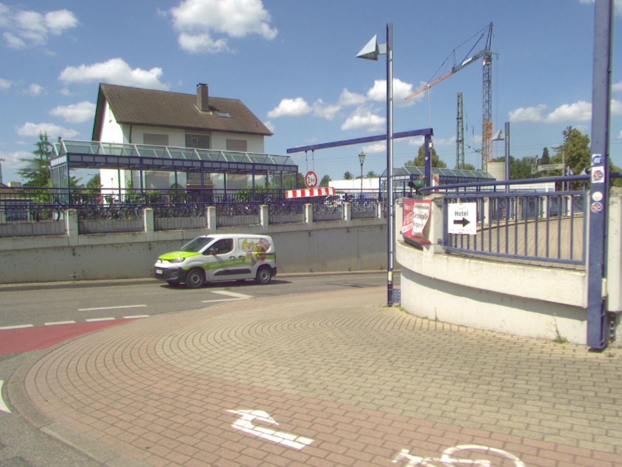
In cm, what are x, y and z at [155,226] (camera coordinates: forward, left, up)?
(1717, 575, 24)

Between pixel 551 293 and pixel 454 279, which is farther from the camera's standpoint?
pixel 454 279

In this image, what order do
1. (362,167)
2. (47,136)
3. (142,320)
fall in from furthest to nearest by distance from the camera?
(47,136) > (362,167) > (142,320)

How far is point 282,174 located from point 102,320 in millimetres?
17703

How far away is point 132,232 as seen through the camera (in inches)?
654

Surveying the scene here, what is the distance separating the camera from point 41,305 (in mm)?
10831

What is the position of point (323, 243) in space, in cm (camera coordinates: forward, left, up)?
(2267, -66, -47)

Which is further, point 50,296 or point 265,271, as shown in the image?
point 265,271

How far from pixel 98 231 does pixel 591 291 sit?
1531 centimetres

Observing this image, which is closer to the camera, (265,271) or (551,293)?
(551,293)

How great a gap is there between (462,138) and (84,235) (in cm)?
3918

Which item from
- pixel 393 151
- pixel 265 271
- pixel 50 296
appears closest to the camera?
pixel 393 151

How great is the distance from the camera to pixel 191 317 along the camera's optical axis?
8898 mm

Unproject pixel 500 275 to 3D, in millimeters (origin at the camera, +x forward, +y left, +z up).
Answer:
(5494, -2272, -483)

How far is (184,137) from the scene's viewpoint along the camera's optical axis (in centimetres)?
3663

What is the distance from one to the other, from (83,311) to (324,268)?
13.9 m

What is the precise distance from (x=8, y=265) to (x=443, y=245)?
13.6 m

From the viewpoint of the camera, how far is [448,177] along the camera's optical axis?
33.6m

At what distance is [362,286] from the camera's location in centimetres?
1762

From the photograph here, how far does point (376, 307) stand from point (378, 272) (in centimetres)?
1510

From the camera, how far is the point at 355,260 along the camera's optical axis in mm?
24124

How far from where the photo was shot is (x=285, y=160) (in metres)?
25.0

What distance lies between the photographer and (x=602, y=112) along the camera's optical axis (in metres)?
4.30
